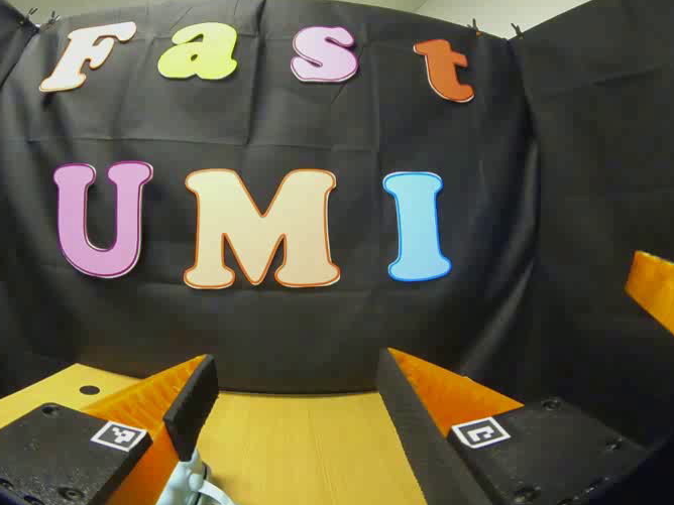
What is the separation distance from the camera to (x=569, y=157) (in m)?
0.783

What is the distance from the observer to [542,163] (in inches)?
31.83

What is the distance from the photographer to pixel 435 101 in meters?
0.766

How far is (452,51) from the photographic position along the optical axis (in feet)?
2.560

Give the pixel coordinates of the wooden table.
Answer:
(299, 462)

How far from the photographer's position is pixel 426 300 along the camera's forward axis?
0.741m

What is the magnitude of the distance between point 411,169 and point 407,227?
16.5 cm

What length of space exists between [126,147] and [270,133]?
0.356 metres

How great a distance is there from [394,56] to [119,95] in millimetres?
763

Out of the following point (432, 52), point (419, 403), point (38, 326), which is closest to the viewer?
point (419, 403)

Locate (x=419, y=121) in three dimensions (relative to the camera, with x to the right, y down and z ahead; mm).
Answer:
(225, -379, 760)

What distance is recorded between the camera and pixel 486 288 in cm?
77.5

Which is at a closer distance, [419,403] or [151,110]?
[419,403]

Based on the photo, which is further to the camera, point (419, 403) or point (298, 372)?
point (298, 372)

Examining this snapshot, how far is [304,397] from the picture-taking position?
29.11 inches

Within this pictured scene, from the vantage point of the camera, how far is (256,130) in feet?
2.220

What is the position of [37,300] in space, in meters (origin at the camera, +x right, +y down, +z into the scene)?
(-0.793, 0.189, 0.586)

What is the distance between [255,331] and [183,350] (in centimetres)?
18.7
